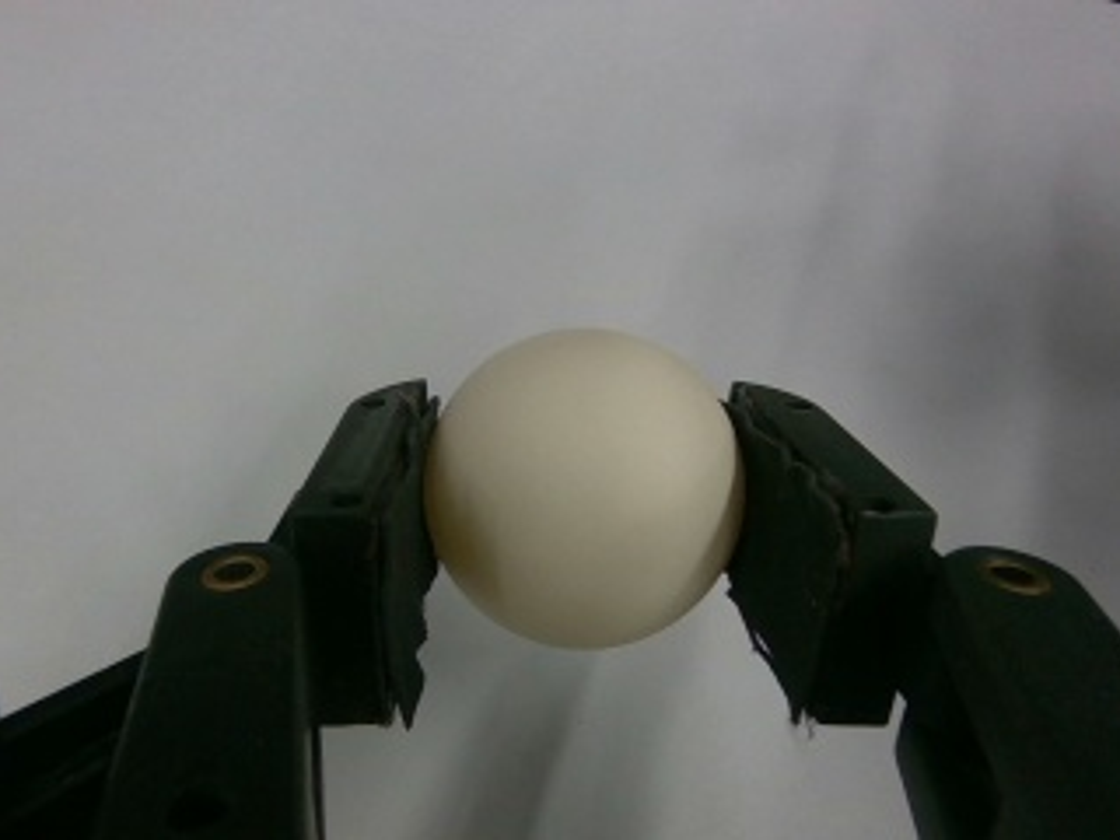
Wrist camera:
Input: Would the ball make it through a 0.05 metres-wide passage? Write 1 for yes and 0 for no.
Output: 1
